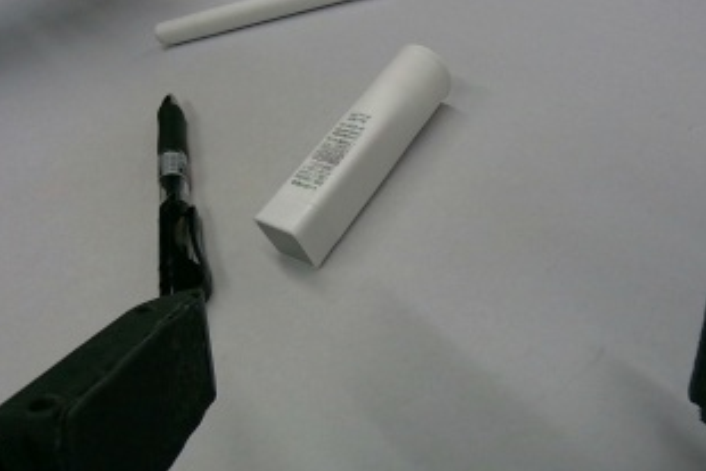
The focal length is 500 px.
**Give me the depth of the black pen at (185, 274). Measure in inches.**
Roughly 6.4 inches.

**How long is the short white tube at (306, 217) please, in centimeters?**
It's about 9.0 centimeters long.

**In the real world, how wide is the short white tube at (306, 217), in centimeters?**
Best guess: 2.3 centimeters.

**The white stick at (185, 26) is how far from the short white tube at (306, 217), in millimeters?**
They're about 207 millimeters apart.

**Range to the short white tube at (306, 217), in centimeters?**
Estimated at 15.0 centimeters.

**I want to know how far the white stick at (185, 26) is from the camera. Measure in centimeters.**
About 28.4 centimeters from the camera.

